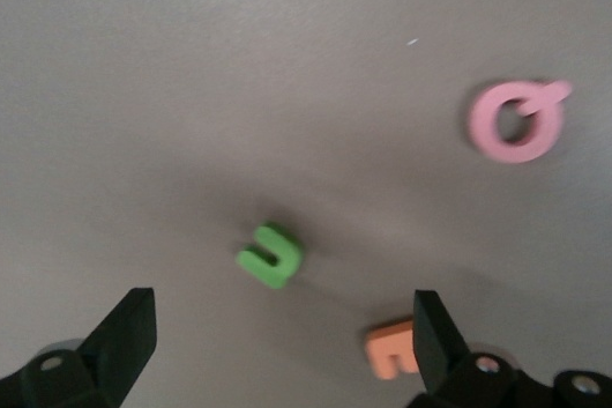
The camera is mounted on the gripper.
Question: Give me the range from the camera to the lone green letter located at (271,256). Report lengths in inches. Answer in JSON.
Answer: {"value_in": 8.1}

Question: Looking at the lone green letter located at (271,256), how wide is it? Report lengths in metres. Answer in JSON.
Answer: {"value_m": 0.023}

